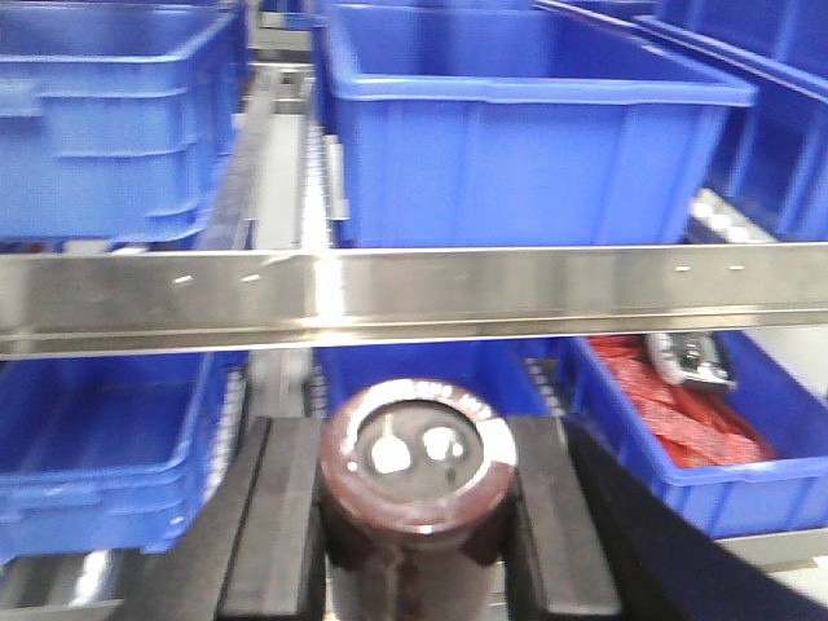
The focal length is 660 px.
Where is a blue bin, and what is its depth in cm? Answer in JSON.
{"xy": [518, 144], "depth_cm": 56.2}
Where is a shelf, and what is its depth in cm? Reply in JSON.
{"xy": [414, 295], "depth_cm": 56.3}
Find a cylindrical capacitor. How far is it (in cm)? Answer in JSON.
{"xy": [417, 472], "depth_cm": 9.1}
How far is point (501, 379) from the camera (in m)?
1.141
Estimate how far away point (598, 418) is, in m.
1.042
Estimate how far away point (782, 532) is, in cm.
97.7
